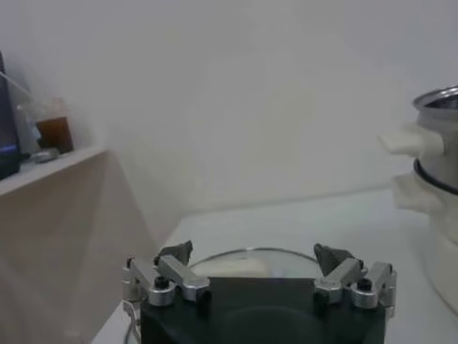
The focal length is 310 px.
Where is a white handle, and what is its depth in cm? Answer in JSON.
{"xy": [416, 142], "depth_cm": 28.5}
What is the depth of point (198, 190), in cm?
74.0
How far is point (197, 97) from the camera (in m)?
0.680
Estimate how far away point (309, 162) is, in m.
0.674
